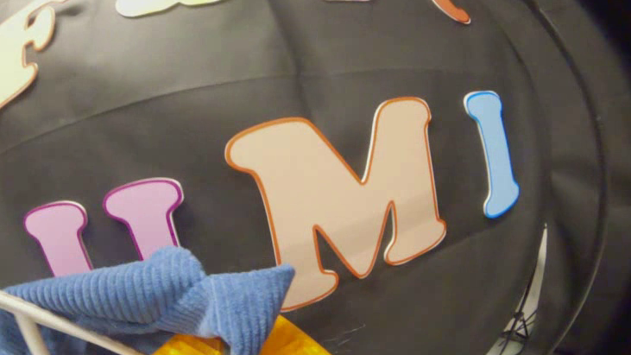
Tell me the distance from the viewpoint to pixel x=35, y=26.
24.9 centimeters.
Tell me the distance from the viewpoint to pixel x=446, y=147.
47.4 centimeters.
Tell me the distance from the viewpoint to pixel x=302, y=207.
38.0 centimeters.
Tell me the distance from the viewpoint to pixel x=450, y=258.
48.6 centimeters.
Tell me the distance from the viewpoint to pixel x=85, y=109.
29.8 centimeters.
